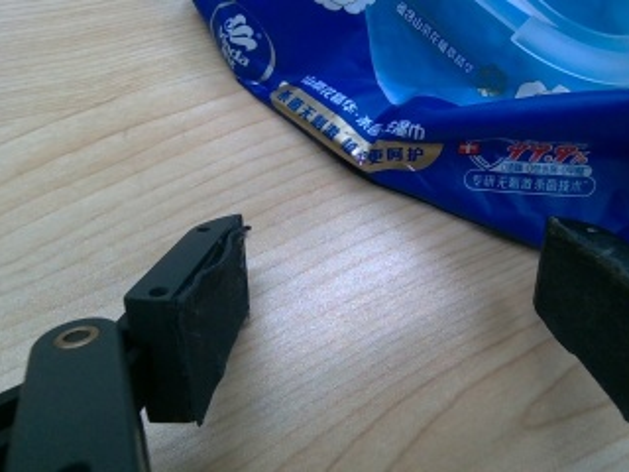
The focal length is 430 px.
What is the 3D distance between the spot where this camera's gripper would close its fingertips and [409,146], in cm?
2.7

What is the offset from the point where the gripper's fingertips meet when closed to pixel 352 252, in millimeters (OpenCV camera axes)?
(-9, 3, 4)

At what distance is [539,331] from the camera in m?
0.10

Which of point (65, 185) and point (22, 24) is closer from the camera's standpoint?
point (65, 185)

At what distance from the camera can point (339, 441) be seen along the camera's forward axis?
0.09m

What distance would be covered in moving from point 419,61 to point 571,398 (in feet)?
0.32

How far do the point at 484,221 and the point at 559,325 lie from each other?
4.0 cm

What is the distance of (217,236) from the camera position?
8.1cm

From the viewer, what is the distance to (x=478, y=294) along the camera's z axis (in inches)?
4.30

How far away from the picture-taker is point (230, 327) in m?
0.08

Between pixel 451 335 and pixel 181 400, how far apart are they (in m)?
0.07

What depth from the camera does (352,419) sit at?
95mm

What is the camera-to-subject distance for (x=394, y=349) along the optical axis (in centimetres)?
10.2

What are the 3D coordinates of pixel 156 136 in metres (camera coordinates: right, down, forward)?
(-0.047, -0.030, 0.132)

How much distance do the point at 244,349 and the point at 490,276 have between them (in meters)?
0.07

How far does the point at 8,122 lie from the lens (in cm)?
13.3

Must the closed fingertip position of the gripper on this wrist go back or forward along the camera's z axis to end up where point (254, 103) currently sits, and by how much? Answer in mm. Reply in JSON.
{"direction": "forward", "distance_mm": 28}

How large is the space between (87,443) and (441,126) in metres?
0.10

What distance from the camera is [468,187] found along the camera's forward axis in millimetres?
112

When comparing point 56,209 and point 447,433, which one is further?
point 56,209

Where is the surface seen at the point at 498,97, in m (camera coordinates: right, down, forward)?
(0.053, -0.040, 0.119)

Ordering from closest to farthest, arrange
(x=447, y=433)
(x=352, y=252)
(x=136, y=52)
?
(x=447, y=433) → (x=352, y=252) → (x=136, y=52)

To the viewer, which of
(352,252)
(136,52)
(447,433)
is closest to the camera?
(447,433)

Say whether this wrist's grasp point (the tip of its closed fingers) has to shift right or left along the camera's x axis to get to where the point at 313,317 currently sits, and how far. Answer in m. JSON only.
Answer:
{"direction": "left", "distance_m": 0.019}

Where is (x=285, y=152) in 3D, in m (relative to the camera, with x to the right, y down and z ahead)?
(-0.008, -0.025, 0.130)

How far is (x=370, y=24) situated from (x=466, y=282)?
7.8 cm
